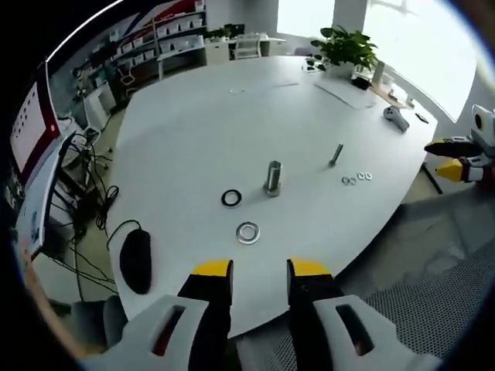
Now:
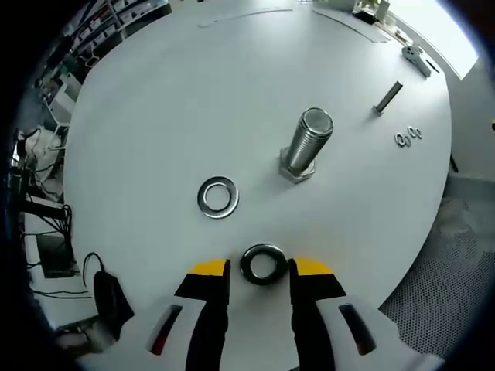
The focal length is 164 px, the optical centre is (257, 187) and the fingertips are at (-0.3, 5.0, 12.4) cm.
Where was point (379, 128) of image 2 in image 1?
[332, 173]
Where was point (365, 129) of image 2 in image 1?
[320, 173]
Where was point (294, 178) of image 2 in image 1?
[269, 193]
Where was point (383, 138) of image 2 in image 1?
[333, 179]
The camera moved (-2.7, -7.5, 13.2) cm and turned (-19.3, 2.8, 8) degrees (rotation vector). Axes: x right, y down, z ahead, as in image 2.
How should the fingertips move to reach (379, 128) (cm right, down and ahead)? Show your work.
Same point in image 1: (332, 173)
Lens distortion: too large to triangulate
Depth by eye ~ 15.2 cm
Right of the camera ~ 15.2 cm
Down from the camera ~ -7.3 cm
Offset = (right, down, depth) - fingertips = (15.2, -7.3, 15.2) - (-0.3, 5.0, 12.4) = (15.5, -12.3, 2.8) cm
Would closing now pinch that exact spot? no
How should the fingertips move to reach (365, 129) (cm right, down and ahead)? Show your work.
Same point in image 1: (320, 173)
Lens distortion: too large to triangulate
Depth by eye ~ 15.1 cm
Right of the camera ~ 12.6 cm
Down from the camera ~ -6.7 cm
Offset = (right, down, depth) - fingertips = (12.6, -6.7, 15.1) - (-0.3, 5.0, 12.4) = (12.9, -11.7, 2.7) cm
Would closing now pinch that exact spot? no
